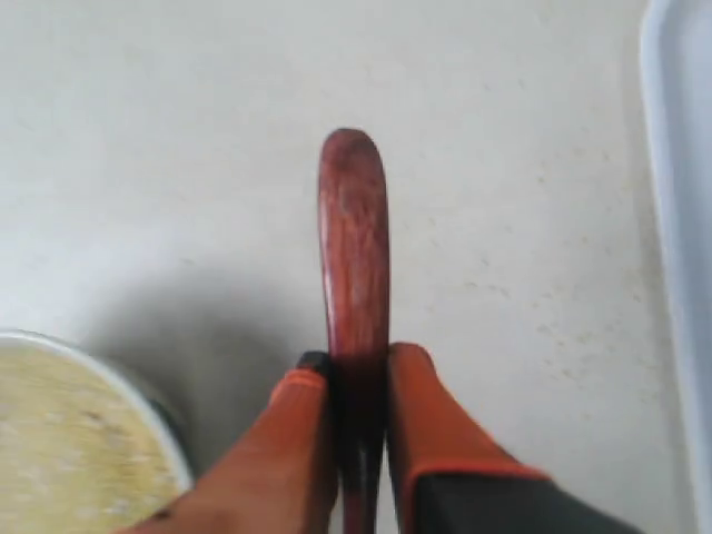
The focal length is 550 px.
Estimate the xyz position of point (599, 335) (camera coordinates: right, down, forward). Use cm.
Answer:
(9.2, 3.5, 20.8)

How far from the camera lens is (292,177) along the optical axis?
214 millimetres

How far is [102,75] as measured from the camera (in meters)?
0.216

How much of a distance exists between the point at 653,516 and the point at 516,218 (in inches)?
4.85

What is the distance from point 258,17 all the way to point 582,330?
0.171 m

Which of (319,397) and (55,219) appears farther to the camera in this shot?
(55,219)

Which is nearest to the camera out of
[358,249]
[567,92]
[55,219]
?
[358,249]

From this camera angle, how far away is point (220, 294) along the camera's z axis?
0.220 metres

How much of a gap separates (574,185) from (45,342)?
191 mm

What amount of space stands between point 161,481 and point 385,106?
0.499 ft

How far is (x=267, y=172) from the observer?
0.215 meters

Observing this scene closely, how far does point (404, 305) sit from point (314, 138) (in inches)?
2.91

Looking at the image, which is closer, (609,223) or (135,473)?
(135,473)

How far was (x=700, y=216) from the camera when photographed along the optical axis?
201 millimetres

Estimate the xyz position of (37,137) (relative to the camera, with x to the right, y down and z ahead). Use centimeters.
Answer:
(-12.7, -4.2, 22.1)

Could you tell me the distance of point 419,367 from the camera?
0.105 meters

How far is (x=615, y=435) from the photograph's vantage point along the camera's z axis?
0.209m

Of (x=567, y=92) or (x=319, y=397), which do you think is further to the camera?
(x=567, y=92)

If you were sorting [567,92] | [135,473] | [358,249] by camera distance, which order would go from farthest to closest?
1. [567,92]
2. [135,473]
3. [358,249]

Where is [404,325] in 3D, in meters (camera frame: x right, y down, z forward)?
(0.020, 0.032, 0.215)

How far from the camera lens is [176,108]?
0.215m

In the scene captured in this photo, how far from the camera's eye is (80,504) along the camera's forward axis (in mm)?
186

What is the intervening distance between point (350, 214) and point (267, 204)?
13.0 centimetres
